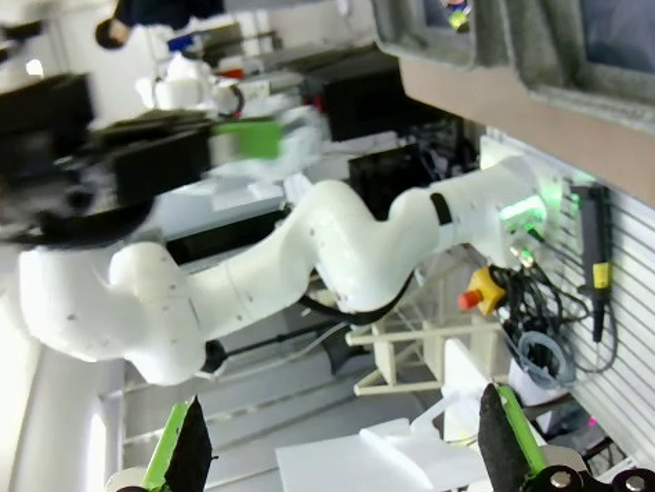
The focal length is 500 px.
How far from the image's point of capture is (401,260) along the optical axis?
0.76m

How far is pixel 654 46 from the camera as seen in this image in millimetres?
354

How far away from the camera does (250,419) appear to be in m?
3.63

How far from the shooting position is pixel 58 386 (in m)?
2.73

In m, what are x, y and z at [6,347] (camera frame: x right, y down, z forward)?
(-1.696, 0.517, 2.260)

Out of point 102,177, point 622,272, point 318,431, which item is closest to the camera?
point 102,177

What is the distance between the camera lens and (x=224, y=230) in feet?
16.49

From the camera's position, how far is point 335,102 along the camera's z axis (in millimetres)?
1819

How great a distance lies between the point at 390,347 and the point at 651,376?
6.068 ft

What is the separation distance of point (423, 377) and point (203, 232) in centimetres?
305.8

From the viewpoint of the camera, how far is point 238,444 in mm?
3489

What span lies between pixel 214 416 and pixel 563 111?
11.953 feet

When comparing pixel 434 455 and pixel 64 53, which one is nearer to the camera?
pixel 434 455

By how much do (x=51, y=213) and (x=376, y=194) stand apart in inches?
104.70

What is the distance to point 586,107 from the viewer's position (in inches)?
15.28

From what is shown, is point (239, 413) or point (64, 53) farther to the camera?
point (64, 53)

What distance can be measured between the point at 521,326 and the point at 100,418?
10.359 feet

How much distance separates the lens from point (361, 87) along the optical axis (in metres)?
1.82

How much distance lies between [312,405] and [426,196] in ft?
10.32

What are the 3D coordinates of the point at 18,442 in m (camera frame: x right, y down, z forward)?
(-1.525, 0.955, 2.036)

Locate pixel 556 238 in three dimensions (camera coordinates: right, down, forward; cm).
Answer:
(38.8, -1.6, 80.1)

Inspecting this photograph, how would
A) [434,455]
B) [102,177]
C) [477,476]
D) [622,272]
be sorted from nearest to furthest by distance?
1. [102,177]
2. [622,272]
3. [477,476]
4. [434,455]

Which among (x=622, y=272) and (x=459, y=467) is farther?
(x=459, y=467)
